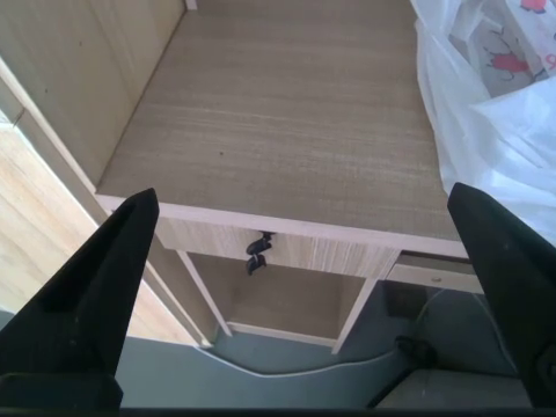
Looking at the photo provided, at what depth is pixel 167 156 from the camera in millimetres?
339

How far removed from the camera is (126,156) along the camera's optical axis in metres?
0.340

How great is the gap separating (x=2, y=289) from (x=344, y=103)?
603 mm

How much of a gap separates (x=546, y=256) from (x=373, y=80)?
0.339 m

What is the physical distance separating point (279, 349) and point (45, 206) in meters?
0.620

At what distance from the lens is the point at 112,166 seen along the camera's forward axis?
1.097 feet

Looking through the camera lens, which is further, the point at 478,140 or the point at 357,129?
the point at 357,129

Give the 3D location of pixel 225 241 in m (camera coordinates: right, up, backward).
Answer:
(-0.054, -0.034, -0.378)

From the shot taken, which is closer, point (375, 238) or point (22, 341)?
point (22, 341)

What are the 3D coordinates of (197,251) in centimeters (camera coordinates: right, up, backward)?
(-9.2, -4.9, -41.9)

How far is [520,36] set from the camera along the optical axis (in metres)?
0.386

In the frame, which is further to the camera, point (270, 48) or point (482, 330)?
point (482, 330)

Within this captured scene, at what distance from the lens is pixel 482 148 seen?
0.269 m

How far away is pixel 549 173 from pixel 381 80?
196 millimetres

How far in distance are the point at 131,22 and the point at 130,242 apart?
319 millimetres

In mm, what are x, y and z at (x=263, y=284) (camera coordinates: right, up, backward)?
(-33, -162, -795)

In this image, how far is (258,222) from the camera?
0.314 m

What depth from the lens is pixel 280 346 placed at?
81.9cm

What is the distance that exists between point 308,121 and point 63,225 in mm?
255

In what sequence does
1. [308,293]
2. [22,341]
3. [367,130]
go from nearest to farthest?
[22,341]
[367,130]
[308,293]

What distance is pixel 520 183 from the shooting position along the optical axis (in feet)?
0.845

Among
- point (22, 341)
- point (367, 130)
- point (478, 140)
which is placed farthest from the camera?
point (367, 130)

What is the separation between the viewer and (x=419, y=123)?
14.21 inches
